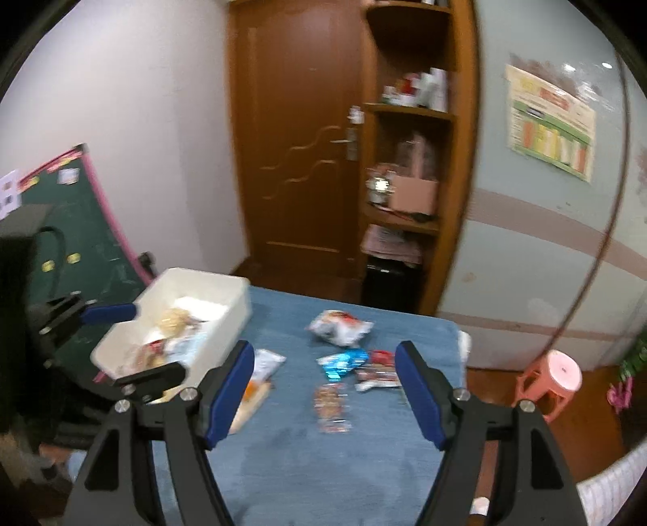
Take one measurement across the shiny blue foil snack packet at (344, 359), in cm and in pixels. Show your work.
Actual size ≈ 7.6 cm
Endpoints: (325, 372), (361, 348)
Apparent size = √((361 − 325)² + (372 − 348)²) = 43 px
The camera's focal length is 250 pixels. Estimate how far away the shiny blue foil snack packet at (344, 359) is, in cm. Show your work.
Depth = focal length × actual size ÷ apparent size = 250 × 7.6 ÷ 43 = 44.2 cm
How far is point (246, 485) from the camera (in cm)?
24.5
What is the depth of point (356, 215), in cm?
146.0
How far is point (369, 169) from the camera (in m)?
1.218
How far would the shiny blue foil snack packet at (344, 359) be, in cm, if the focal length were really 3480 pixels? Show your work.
Depth = focal length × actual size ÷ apparent size = 3480 × 7.6 ÷ 43 = 615.1 cm
